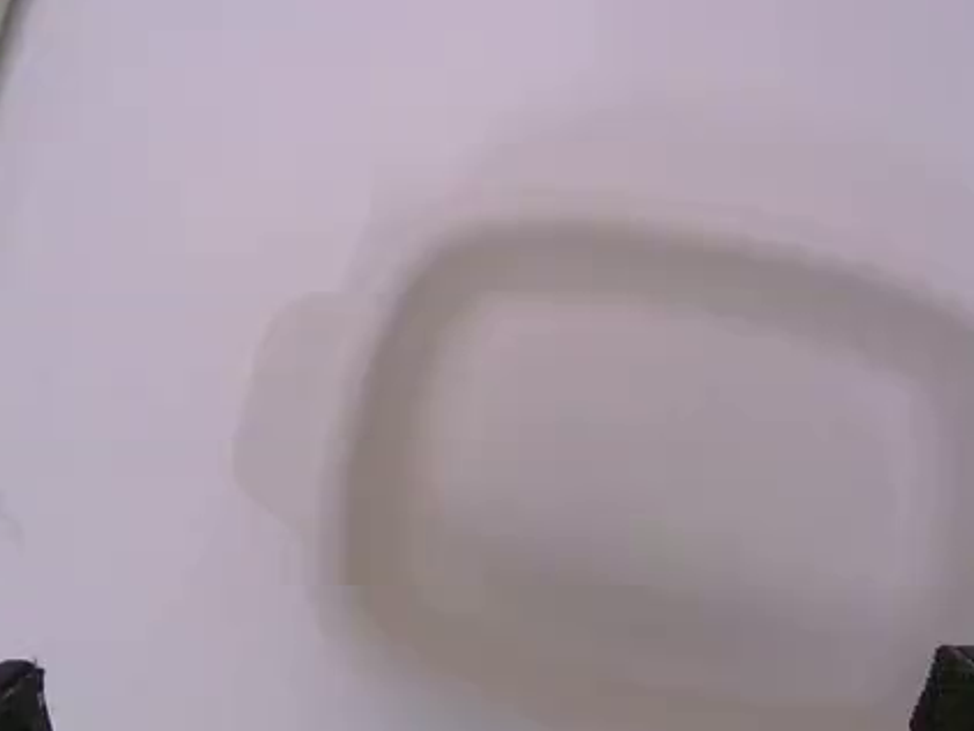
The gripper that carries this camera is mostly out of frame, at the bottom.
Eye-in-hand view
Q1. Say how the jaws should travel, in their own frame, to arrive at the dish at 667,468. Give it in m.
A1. 0.054 meters to the right; 0.072 meters down; 0.163 meters forward

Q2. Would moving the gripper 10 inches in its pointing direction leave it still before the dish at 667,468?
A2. no

